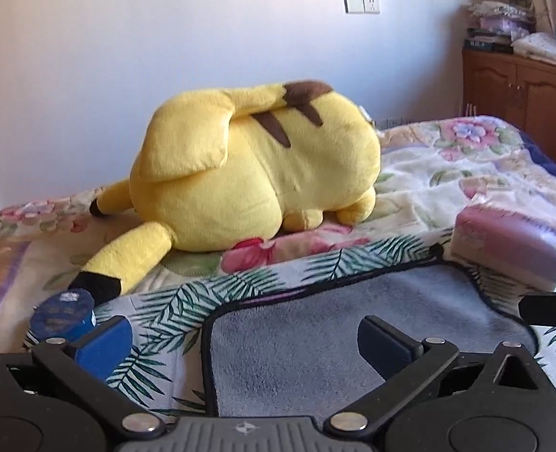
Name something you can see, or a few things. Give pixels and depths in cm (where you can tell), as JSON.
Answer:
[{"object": "blue cup", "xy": [64, 317], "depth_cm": 26.5}, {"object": "pink tissue pack", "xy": [514, 241], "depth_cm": 33.7}, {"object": "wooden cabinet", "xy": [552, 118]}, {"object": "big yellow plush toy", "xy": [254, 175], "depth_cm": 47.1}, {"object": "grey towel", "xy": [320, 326], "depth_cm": 31.9}]

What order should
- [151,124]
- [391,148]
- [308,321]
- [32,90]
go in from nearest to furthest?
1. [308,321]
2. [151,124]
3. [391,148]
4. [32,90]

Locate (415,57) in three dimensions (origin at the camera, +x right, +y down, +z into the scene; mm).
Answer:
(672, -804, 1461)

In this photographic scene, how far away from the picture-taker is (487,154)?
72.6cm

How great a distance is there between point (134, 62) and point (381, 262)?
128.6 cm

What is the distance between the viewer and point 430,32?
4.625 ft

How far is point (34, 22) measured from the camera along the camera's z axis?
100.8cm

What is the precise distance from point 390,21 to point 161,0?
1.001 meters

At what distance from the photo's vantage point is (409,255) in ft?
1.364

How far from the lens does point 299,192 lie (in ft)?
1.634

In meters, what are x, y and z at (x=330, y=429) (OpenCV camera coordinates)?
(0.011, 0.038, 0.058)

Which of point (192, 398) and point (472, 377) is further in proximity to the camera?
point (192, 398)

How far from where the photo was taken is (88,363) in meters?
0.094

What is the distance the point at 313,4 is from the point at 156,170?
1266 millimetres

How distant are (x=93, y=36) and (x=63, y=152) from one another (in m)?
0.527

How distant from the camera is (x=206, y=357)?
0.953ft

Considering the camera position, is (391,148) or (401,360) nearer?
(401,360)

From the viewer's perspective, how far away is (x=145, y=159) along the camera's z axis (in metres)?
0.404
